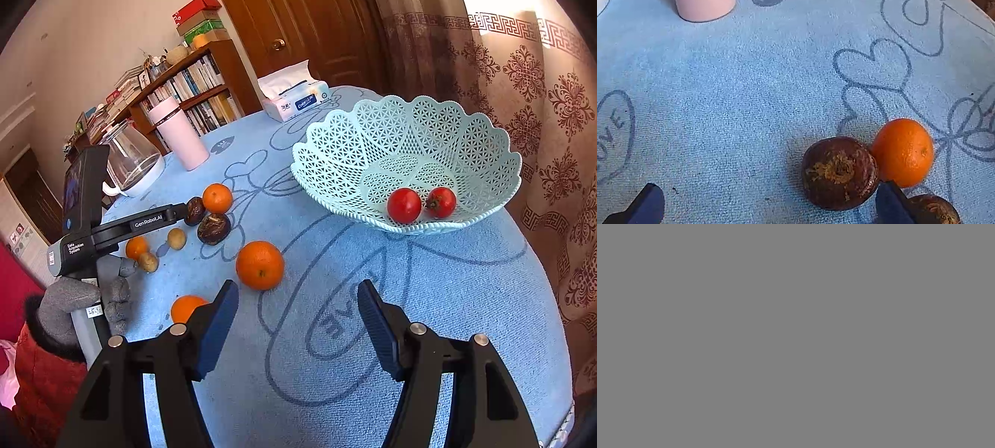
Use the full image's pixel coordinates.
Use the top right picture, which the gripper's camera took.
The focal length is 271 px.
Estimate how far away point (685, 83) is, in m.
0.20
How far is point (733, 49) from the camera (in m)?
0.22
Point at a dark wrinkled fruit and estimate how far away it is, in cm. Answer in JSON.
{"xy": [839, 172], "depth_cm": 13.0}
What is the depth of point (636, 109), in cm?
18.1
